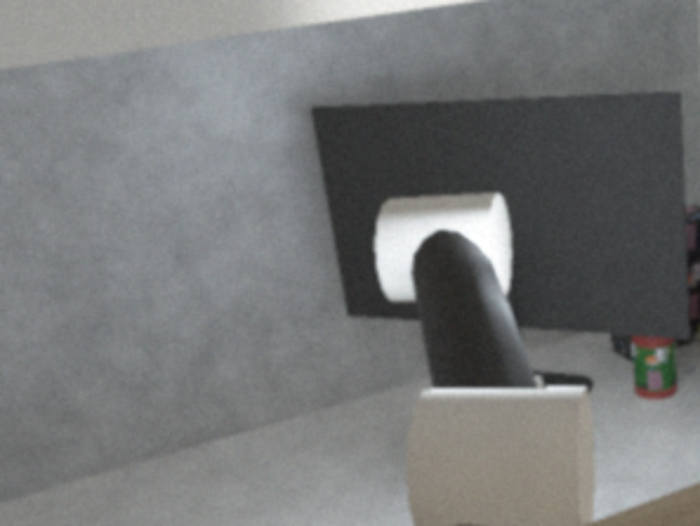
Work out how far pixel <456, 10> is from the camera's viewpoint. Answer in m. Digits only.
1.53
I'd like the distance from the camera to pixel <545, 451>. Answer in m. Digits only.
0.57
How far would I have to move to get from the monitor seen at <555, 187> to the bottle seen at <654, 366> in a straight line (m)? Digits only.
0.31
